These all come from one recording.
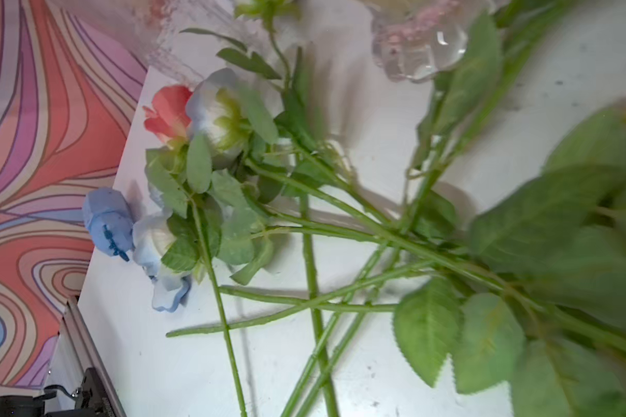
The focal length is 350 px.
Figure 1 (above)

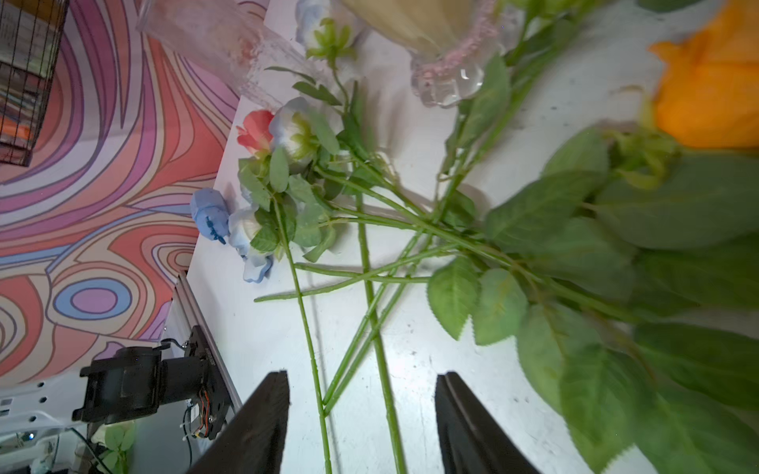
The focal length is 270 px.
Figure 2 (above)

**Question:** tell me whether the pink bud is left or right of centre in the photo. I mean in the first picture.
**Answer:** left

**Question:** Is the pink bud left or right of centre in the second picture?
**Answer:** left

